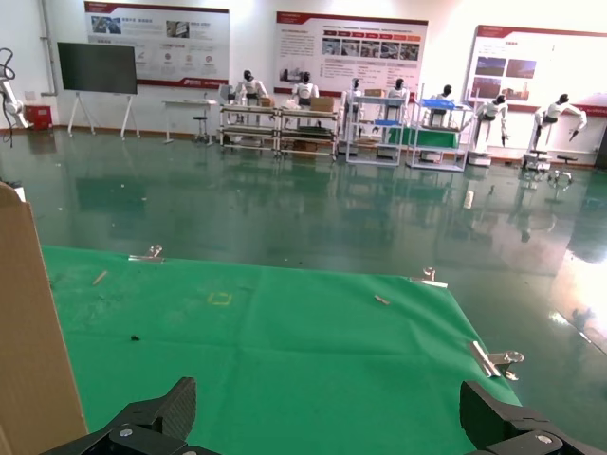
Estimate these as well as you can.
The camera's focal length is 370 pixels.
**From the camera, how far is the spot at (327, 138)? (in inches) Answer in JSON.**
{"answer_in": 212.6}

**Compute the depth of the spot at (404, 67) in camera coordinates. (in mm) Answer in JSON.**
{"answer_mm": 5164}

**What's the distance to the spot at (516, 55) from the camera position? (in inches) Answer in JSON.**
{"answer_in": 193.6}

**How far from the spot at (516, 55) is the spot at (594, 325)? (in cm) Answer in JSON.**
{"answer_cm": 440.6}

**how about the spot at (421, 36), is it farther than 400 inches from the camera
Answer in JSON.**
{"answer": false}

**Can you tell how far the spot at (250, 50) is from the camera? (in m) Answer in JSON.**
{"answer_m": 5.372}

